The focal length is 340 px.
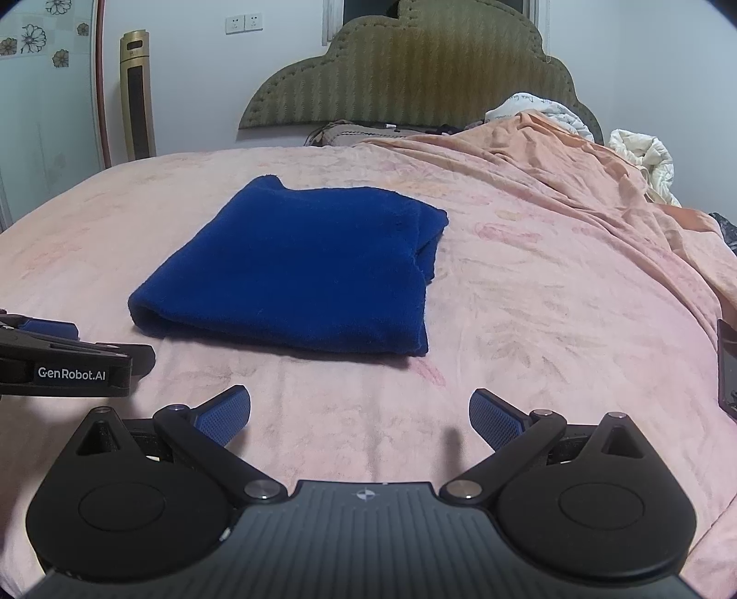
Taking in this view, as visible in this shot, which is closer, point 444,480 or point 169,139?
point 444,480

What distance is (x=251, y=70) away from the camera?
1.179 meters

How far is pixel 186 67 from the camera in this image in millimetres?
1094

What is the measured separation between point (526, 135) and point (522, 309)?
616 mm

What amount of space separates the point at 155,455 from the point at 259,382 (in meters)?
0.107

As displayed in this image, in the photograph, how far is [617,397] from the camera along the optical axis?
0.173 meters

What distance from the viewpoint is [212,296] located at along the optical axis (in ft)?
0.689

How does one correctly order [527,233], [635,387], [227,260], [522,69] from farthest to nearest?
1. [522,69]
2. [527,233]
3. [227,260]
4. [635,387]

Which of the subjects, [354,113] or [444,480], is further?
[354,113]

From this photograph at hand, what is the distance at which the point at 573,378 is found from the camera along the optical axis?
18.7 centimetres

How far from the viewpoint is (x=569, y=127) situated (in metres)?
0.728

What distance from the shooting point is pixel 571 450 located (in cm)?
7.7

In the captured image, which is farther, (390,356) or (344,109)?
(344,109)

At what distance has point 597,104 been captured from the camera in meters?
1.424

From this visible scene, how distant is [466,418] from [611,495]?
4.89 inches

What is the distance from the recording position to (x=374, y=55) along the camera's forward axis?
1.203 metres

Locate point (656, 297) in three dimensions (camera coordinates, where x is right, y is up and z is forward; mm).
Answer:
(313, 12, 270)

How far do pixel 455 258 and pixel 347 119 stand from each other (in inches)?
52.84

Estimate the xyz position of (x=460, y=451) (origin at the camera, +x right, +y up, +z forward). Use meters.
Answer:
(0.047, -0.069, 0.152)

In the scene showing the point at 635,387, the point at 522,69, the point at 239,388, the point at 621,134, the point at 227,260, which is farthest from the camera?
the point at 522,69

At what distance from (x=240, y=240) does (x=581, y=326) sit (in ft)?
0.926

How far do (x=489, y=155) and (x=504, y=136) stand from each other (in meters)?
0.136

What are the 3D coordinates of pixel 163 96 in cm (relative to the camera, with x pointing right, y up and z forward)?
(-91.0, 96.6, 114.1)
